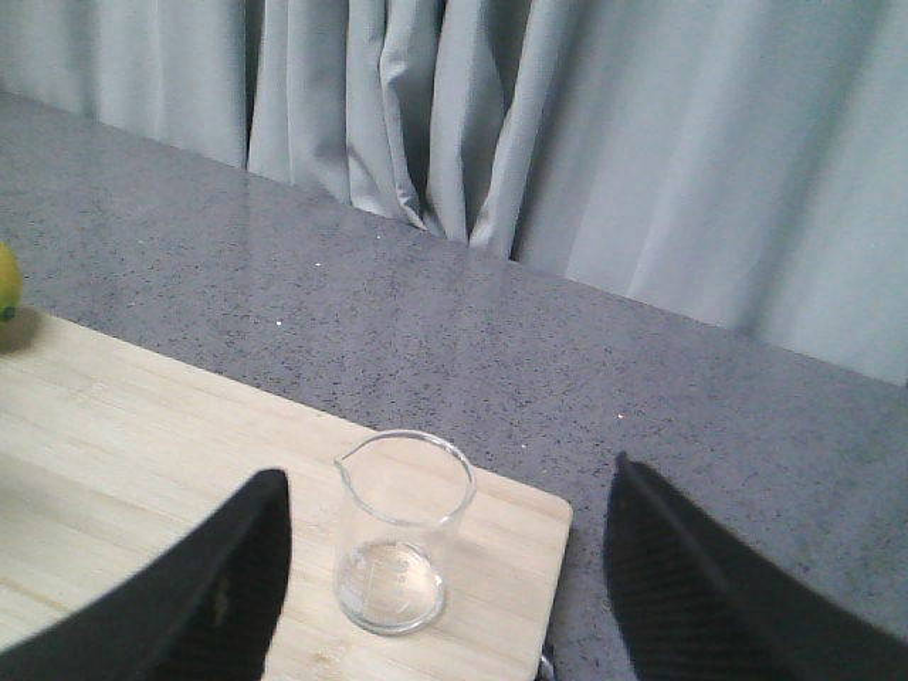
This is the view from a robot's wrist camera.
fingertips to the lemon, forward component along the gripper's axis only, in cm? No need to be exact. Answer: 24 cm
left/right distance from the fingertips to the lemon
Report lengths in cm. No need to be exact. Answer: Left by 22 cm
